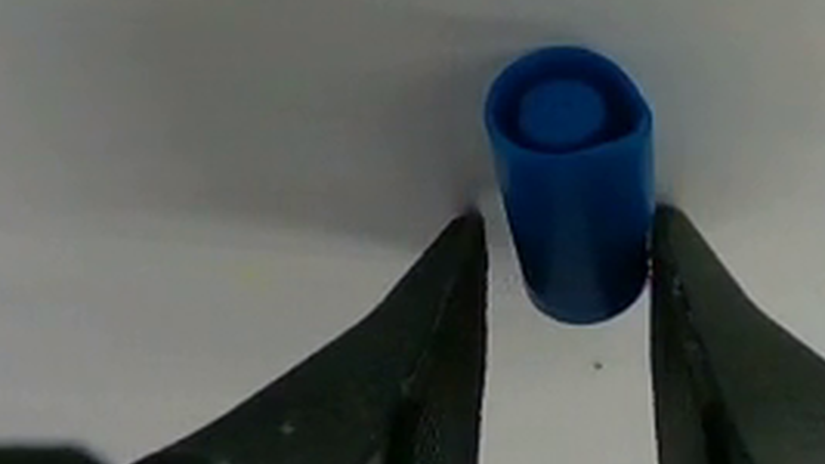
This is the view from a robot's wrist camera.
how wide the dark blue cap is in cm?
about 1.6 cm

How much distance separates the camera from the dark blue cap in cm?
about 12.2 cm

